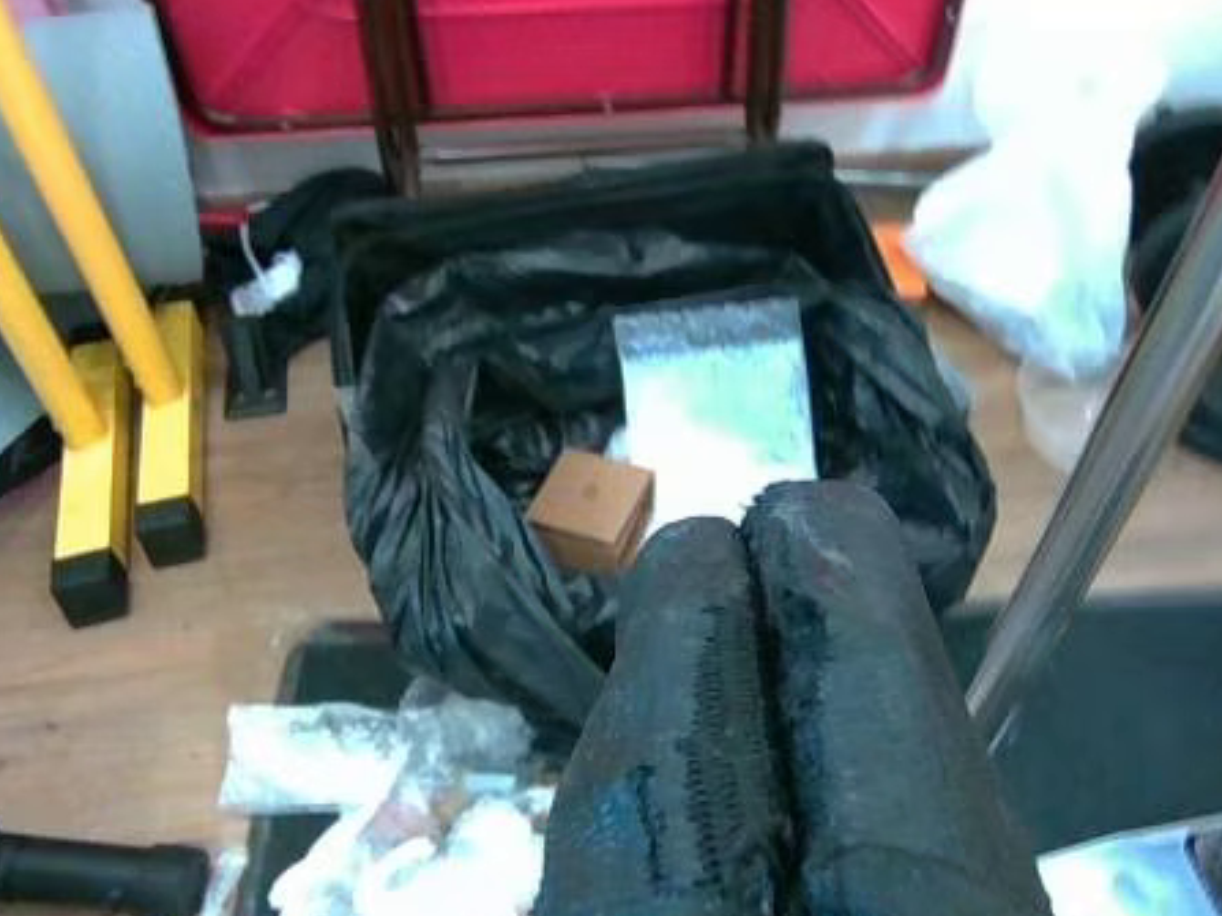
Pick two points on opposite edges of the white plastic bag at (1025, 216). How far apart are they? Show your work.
Physical size ≈ 32.9 cm
Edge pixels: (1006, 347), (1051, 42)
Size in pixels = √((1051 − 1006)² + (347 − 42)²) = 308 px
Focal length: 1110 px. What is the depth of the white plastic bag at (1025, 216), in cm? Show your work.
Distance = focal length × physical size ÷ size in pixels = 1110 × 32.9 ÷ 308 = 118.6 cm
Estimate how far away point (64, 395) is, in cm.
98.4
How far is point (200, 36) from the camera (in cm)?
106.1
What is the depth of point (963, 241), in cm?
118.1
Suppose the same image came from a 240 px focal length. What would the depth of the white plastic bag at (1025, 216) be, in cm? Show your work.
Distance = focal length × physical size ÷ size in pixels = 240 × 32.9 ÷ 308 = 25.6 cm
